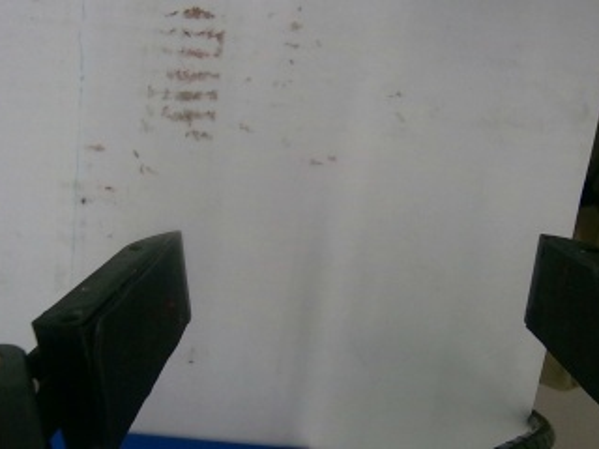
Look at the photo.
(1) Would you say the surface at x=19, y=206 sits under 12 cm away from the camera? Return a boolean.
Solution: False
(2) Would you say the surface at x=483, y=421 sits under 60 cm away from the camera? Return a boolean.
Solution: True
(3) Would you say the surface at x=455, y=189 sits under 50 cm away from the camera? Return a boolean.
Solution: True
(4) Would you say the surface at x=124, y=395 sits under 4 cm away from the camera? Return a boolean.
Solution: False
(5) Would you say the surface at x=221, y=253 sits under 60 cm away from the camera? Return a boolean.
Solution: True
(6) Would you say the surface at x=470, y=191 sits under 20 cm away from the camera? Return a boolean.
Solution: False
